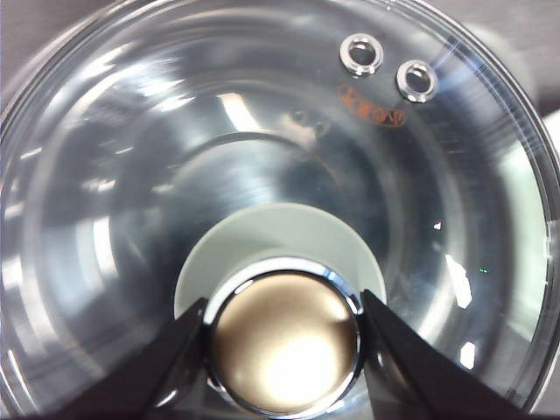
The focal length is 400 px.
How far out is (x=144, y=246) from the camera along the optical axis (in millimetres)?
239

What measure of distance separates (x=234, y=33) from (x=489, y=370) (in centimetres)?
18.4

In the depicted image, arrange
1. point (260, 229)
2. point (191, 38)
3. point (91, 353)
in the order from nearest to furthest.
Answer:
point (260, 229) < point (191, 38) < point (91, 353)

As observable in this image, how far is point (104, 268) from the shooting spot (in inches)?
8.64

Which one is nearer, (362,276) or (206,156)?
(362,276)

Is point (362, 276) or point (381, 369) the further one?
point (362, 276)

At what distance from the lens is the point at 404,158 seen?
9.22 inches

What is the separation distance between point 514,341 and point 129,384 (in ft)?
0.542

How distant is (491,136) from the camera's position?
0.581 ft

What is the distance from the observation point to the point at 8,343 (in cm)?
16.0

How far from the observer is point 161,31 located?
6.11 inches

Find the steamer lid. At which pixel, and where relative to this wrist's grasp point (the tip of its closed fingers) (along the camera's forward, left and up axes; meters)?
[132, 175], offset (0.096, 0.086, 0.049)

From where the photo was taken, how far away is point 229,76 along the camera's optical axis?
0.201m

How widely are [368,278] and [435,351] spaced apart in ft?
0.180

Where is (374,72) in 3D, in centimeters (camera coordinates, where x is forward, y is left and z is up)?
(18.0, -4.0, 6.3)

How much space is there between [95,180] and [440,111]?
16.8 cm

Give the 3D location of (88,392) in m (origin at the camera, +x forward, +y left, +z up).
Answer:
(0.074, 0.037, -0.034)

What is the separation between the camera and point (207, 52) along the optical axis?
0.578 feet
